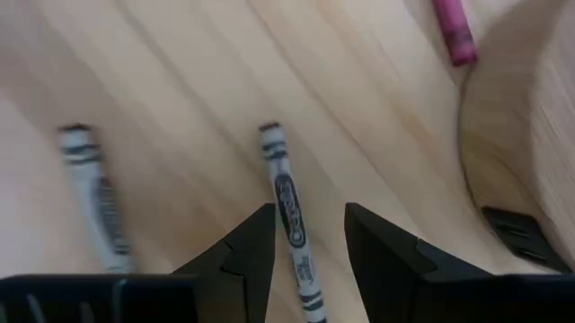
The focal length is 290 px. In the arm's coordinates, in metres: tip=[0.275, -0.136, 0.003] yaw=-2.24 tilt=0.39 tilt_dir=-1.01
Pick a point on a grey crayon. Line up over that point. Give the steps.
Grey crayon: at (288, 205)
Where the gripper would land: (308, 208)
Gap right in the image ≈ -0.010 m
Gap up in the image ≈ 0.003 m
Image right, in the arm's axes = (cos(yaw), sin(yaw)) = (cos(-2.24), sin(-2.24)) = (-0.620, -0.784)
Image up, in the arm's axes = (-sin(yaw), cos(yaw)) = (0.784, -0.620)
Move = gap right × image right + gap up × image up = -0.010 × (-0.620, -0.784) + 0.003 × (0.784, -0.620) = (0.009, 0.006) m
Goal = tip + move = (0.275, -0.136) + (0.009, 0.006) = (0.284, -0.130) m
Length of the move = √(0.009² + 0.006²) = 0.011 m
Lined up before the move (within 0.02 m)? 0.011 < 0.02, so yes
